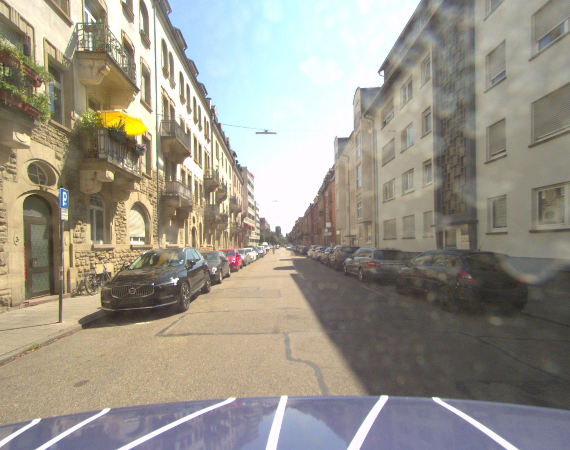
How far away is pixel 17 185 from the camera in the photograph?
302 inches

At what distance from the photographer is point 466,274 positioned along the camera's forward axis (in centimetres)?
642

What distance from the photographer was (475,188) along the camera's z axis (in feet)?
40.4

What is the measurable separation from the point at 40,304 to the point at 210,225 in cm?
2034

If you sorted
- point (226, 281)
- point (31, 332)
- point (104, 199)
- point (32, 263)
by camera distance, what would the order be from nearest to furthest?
point (31, 332) < point (32, 263) < point (104, 199) < point (226, 281)

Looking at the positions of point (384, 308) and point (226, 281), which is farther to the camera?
point (226, 281)

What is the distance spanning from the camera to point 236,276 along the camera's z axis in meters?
16.4

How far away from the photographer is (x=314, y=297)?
892 centimetres

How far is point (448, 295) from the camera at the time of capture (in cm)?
671

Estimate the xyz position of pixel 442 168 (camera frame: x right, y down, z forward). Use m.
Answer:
(7.69, -2.73, 14.80)

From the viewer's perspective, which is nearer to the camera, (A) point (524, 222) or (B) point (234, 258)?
(A) point (524, 222)

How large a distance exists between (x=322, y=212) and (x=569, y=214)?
2023 inches

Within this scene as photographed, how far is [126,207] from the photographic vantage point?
520 inches

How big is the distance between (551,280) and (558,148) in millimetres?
3970

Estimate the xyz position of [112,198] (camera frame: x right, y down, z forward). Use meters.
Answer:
(-6.98, -1.04, 12.03)

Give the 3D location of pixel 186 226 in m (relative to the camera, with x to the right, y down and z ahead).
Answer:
(-7.53, 0.18, 22.59)

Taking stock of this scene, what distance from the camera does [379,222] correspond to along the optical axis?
2368cm

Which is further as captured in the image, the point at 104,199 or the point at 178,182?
the point at 178,182

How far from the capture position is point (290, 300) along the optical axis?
8486 mm

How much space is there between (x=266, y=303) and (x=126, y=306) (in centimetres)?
357

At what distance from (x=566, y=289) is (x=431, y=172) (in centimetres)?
958

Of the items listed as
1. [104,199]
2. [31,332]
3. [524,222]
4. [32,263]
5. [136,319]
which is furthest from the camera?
[104,199]

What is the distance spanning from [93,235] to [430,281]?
11.6m
